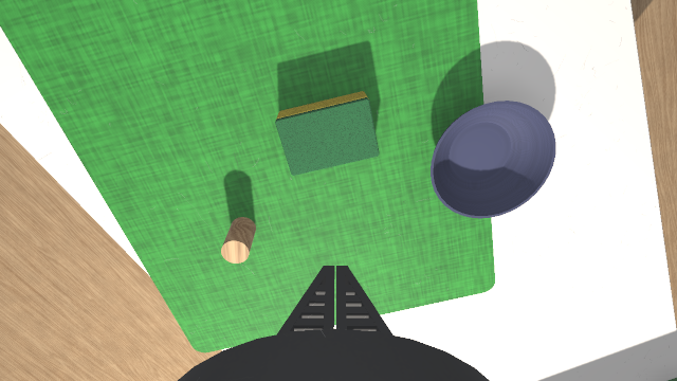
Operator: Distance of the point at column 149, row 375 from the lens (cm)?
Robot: about 162.2 cm
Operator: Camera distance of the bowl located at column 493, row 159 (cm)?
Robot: about 42.4 cm
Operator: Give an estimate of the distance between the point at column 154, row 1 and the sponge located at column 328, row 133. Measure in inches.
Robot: about 7.9 in
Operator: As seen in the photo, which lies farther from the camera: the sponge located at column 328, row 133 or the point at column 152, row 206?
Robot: the point at column 152, row 206
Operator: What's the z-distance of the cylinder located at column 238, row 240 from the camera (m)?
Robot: about 0.401 m
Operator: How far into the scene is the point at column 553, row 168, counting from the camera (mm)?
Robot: about 439 mm
